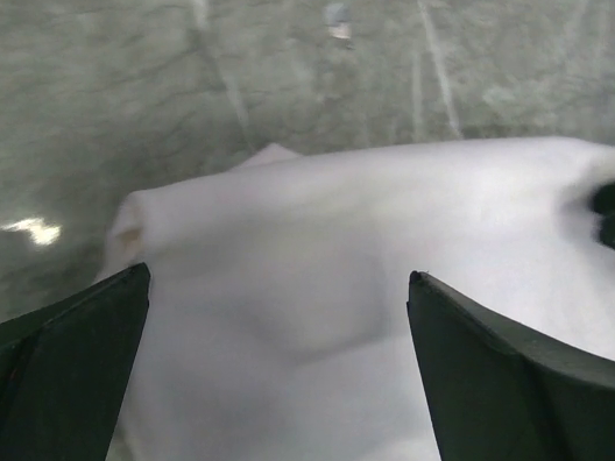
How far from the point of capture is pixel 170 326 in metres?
0.15

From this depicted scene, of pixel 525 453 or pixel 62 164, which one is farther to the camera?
pixel 62 164

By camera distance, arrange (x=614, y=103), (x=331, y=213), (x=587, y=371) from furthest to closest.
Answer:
(x=614, y=103)
(x=331, y=213)
(x=587, y=371)

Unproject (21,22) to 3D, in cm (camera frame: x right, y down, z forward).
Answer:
(-9.1, -6.6, 14.0)

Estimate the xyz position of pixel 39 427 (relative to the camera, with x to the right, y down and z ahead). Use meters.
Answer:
(-0.053, 0.039, 0.087)

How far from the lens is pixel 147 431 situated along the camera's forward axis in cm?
15.1

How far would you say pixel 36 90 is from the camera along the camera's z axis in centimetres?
14.3

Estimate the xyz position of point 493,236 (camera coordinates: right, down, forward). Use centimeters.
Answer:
(8.4, 0.3, 20.8)

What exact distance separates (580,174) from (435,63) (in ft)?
0.30

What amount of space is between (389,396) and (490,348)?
10.4cm

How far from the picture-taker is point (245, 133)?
17.3cm

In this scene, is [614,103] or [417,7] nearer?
[417,7]

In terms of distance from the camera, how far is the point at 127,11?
0.15m

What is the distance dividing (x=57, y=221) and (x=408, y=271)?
132 mm

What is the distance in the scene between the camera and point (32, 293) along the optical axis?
145 mm

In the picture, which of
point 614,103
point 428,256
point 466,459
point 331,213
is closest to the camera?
point 466,459

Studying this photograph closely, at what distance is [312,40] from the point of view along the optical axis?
7.20 inches

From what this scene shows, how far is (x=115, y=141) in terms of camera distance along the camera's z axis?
0.503ft

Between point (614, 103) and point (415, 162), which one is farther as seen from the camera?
point (614, 103)

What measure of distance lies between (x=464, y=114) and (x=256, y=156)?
0.11 metres

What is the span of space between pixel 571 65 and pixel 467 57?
0.242 feet

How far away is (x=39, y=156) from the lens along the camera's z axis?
0.14 m
